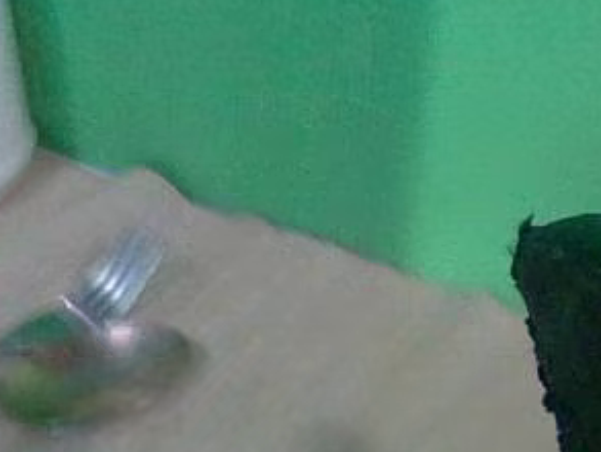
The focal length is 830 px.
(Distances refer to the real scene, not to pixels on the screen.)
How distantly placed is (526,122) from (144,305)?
147 millimetres

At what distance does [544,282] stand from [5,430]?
8.26 inches

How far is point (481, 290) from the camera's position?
311mm

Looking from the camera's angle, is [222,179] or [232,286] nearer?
[232,286]

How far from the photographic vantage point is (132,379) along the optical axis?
10.82 inches

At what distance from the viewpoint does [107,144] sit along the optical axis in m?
0.390

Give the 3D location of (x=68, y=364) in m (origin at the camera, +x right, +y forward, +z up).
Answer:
(-0.080, 0.280, -0.048)

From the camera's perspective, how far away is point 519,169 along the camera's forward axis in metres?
0.282

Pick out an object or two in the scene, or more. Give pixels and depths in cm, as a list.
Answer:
- spoon (76, 370): 27.7 cm

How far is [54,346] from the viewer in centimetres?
28.6

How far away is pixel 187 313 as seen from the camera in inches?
11.88

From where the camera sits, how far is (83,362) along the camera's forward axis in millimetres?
280

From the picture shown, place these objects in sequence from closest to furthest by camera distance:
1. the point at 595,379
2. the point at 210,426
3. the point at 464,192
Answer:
the point at 595,379
the point at 210,426
the point at 464,192

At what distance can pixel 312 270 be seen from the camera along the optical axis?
323 millimetres

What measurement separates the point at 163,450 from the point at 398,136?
135 millimetres

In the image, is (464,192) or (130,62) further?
(130,62)

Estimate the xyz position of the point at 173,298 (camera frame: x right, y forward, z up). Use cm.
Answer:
(-4.8, 30.9, -2.7)

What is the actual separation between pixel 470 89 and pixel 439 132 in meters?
0.020
